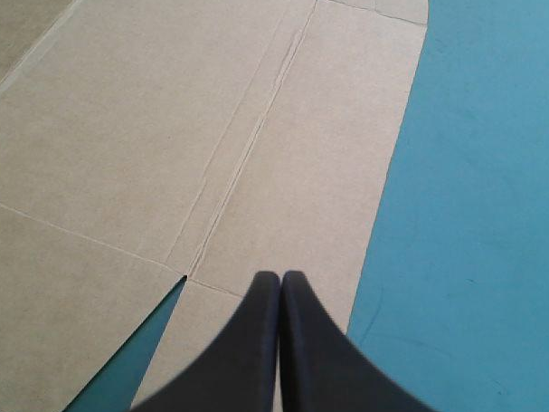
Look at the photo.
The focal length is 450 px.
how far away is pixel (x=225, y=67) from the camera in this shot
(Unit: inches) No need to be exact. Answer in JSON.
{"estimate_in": 14}

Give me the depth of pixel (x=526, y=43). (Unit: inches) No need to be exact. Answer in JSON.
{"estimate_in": 15}

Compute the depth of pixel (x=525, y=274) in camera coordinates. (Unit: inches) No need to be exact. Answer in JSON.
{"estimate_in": 11}

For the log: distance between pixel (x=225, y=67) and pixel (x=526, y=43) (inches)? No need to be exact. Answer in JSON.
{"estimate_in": 10}

